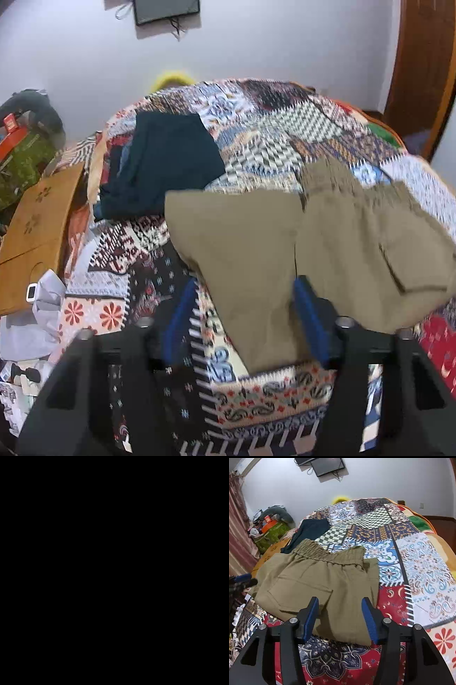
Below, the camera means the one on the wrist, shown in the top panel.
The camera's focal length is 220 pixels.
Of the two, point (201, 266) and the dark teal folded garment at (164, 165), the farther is the dark teal folded garment at (164, 165).
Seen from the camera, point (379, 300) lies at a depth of 115 millimetres.
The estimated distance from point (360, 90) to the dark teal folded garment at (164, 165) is 2214 millimetres.
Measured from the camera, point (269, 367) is 114 millimetres away.
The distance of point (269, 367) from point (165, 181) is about 360 millimetres.
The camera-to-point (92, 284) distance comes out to 281 millimetres.
